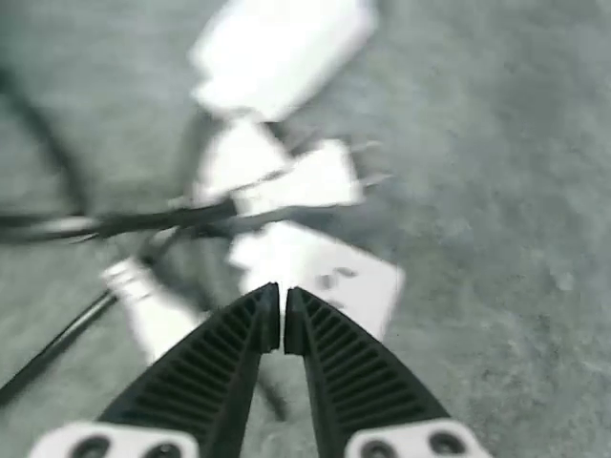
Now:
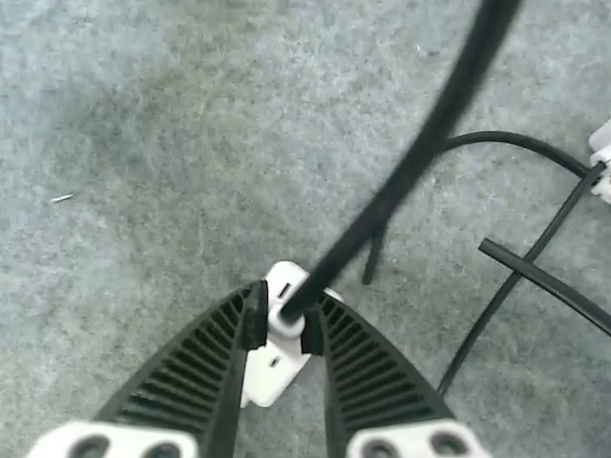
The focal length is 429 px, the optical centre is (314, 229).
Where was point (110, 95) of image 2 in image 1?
out of view
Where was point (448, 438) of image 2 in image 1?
on the gripper
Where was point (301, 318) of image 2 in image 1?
moved
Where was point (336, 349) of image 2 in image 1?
on the gripper
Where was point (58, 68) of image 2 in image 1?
out of view
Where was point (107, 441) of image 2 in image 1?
on the gripper
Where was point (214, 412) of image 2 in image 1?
on the gripper
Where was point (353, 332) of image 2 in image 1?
on the gripper
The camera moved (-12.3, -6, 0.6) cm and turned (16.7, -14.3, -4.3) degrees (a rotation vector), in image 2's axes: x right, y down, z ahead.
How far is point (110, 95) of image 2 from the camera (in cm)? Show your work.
Same point in image 1: out of view, so can't triangulate
Estimated depth ≈ 20.3 cm
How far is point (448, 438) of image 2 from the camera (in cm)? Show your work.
Same point in image 1: it moves with the camera, so can't triangulate
Estimated depth ≈ 7.6 cm
